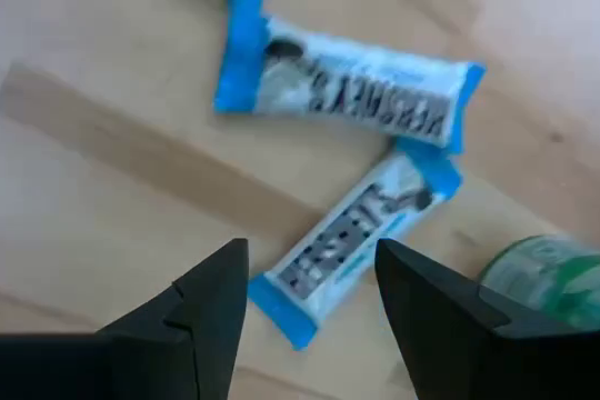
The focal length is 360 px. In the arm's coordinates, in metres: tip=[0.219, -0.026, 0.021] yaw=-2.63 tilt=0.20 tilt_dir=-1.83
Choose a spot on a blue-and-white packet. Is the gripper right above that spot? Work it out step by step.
Blue-and-white packet: pixel (351, 250)
Where the gripper would land: (306, 231)
Offset right in the image ≈ 0.017 m
Offset up in the image ≈ -0.007 m
Image right, in the arm's axes = (cos(yaw), sin(yaw)) = (cos(-2.63), sin(-2.63)) = (-0.872, -0.490)
Image up, in the arm's axes = (-sin(yaw), cos(yaw)) = (0.490, -0.872)
Move = offset right × image right + offset up × image up = 0.017 × (-0.872, -0.490) + (-0.007) × (0.490, -0.872) = (-0.018, -0.002) m
New position = tip + move = (0.219, -0.026) + (-0.018, -0.002) = (0.201, -0.028) m
Distance to move = √((-0.018)² + (-0.002)²) = 0.018 m
Lined up (within 0.02 m)? 0.018 < 0.02, so yes
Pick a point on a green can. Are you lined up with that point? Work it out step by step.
Green can: pixel (562, 277)
Where the gripper would land: (306, 231)
Offset right in the image ≈ 0.088 m
Offset up in the image ≈ -0.014 m
Image right, in the arm's axes = (cos(yaw), sin(yaw)) = (cos(-2.63), sin(-2.63)) = (-0.872, -0.490)
Image up, in the arm's axes = (-sin(yaw), cos(yaw)) = (0.490, -0.872)
Move = offset right × image right + offset up × image up = 0.088 × (-0.872, -0.490) + (-0.014) × (0.490, -0.872) = (-0.084, -0.031) m
New position = tip + move = (0.219, -0.026) + (-0.084, -0.031) = (0.135, -0.057) m
Distance to move = √((-0.084)² + (-0.031)²) = 0.090 m
Lined up (within 0.02 m)? 0.090 ≥ 0.02, so no
